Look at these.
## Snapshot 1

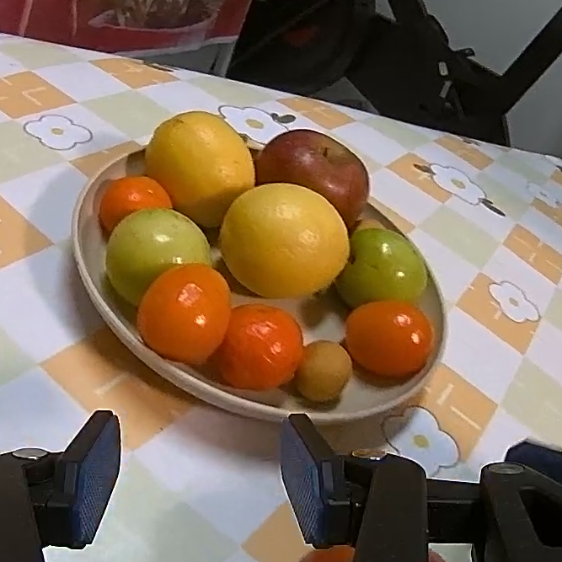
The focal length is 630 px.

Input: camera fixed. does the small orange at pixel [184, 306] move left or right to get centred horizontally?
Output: right
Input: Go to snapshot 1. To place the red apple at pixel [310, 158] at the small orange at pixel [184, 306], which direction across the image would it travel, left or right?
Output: left
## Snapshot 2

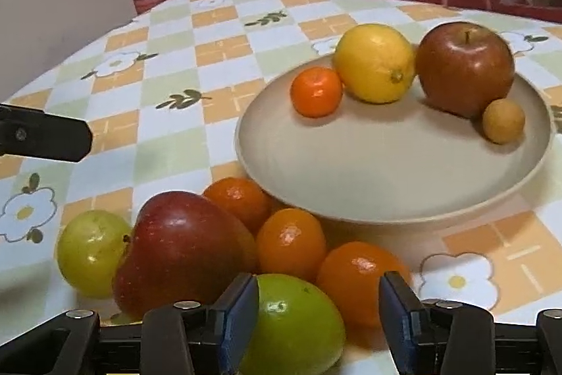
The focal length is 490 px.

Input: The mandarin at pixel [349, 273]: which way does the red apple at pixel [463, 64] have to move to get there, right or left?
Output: left
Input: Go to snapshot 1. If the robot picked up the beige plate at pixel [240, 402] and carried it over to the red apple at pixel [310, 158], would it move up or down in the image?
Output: up
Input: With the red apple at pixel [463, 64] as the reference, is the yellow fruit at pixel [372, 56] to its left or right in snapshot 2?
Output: left
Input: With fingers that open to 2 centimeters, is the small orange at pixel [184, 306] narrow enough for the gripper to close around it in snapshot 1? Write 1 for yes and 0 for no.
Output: 0
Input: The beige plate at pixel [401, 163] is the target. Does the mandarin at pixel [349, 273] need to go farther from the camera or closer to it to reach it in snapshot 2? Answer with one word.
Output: farther
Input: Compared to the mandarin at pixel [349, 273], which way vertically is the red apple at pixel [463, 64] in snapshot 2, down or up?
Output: up
